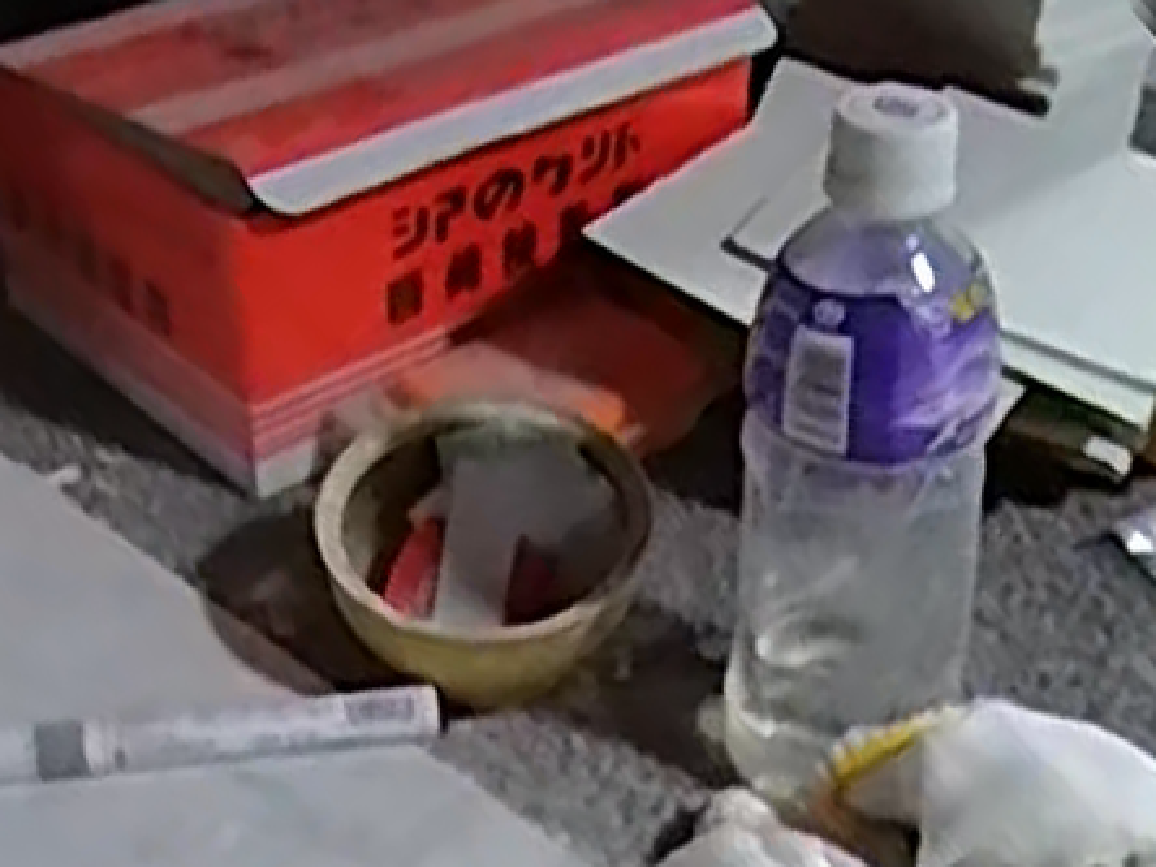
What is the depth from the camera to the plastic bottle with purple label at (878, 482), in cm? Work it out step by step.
Opposite edges: (847, 91), (803, 790)
Actual span across the view ~ 18.5 cm
Span in pixels = sqrt((847 - 803)**2 + (790 - 91)**2) = 700 px
Focal length ~ 1980 px
Distance from the camera = focal length * actual span / span in pixels = 1980 * 18.5 / 700 = 52.3 cm
